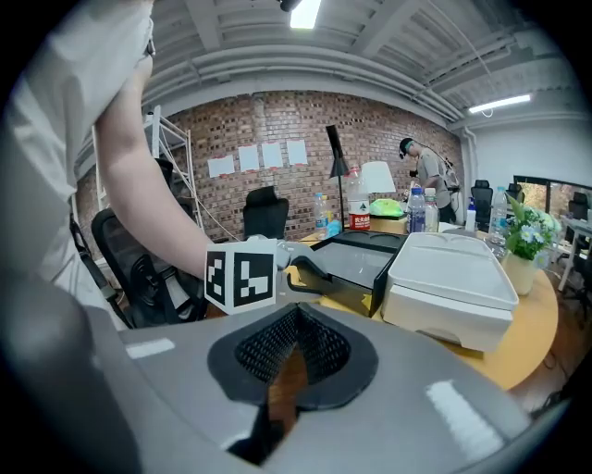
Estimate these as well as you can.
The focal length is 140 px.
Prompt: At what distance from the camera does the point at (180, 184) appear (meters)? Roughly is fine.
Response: 1.31 m

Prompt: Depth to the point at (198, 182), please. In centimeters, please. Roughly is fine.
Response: 137 cm

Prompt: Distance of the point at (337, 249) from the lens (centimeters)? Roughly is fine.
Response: 36 cm

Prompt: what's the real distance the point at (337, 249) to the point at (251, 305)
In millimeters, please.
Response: 272 mm

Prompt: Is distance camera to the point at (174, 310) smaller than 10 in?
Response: Nope

